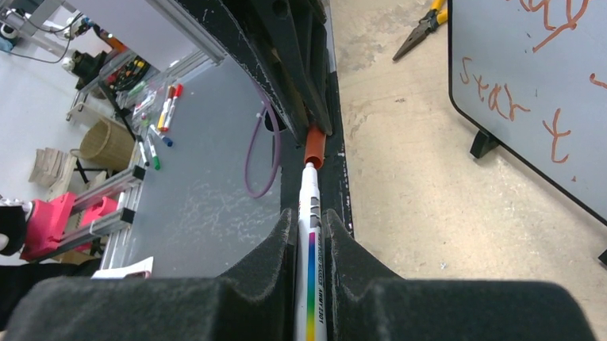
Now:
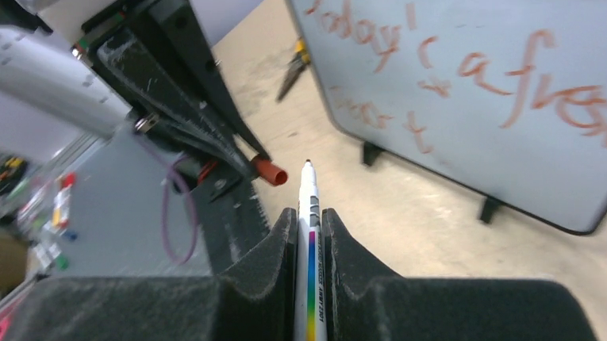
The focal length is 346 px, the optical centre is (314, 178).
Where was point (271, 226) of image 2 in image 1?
[350, 189]
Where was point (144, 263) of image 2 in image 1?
[222, 186]
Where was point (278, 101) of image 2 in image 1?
[394, 61]
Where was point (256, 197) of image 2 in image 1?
[344, 155]
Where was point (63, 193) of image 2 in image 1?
[169, 102]
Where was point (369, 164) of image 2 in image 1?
[478, 156]
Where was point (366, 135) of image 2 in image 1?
[486, 122]
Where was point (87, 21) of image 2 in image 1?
out of view
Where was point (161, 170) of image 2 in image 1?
[260, 103]
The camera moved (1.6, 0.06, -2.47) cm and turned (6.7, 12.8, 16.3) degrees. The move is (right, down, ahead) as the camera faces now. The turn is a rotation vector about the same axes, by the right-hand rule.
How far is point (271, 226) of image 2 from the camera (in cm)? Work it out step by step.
Match in image 1: (350, 189)
Lens distortion: small
Corrected for the turn = (350, 189) rotated by (-6.7, -12.8, -16.3) degrees = (281, 230)
Disparity in x = 281 - 271 = 10 px
Pixels from centre = 281 - 314 = -33 px
Depth = (focal length * move right - pixels from centre * move ahead) / disparity = (346 * 1.6 - (-33) * (-2.47)) / 10 = (553.6 - 81.51) / 10 = 472.09 / 10 = 47.2 cm
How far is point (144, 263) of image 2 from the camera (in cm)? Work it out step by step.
Match in image 1: (222, 186)
Lens distortion: small
Corrected for the turn = (222, 186) rotated by (-6.7, -12.8, -16.3) degrees = (144, 269)
Disparity in y = 269 - 263 = 6 px, too small to triangulate
Estimated depth ~ 57.1 cm
